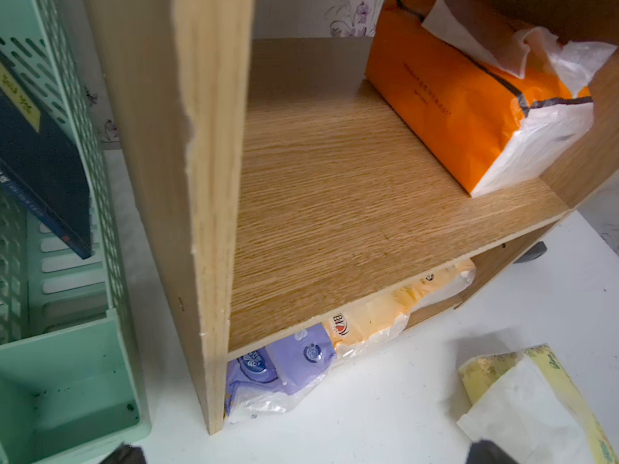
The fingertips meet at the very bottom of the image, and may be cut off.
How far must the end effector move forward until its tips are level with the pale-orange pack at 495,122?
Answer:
Looks like 177 millimeters.
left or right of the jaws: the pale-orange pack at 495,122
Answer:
Right!
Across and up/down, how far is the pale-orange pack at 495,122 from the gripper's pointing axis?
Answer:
Shift 124 millimeters right and 68 millimeters up.
